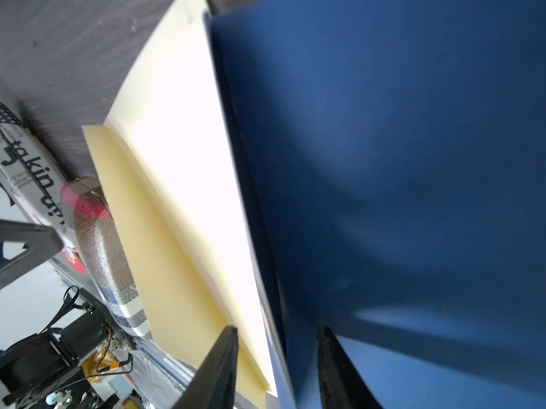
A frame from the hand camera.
Question: Is the separation between the newsprint-patterned case at (19, 166) and the tool tip below 0.1 m? Write 1 for yes and 0 for no.
Answer: 0

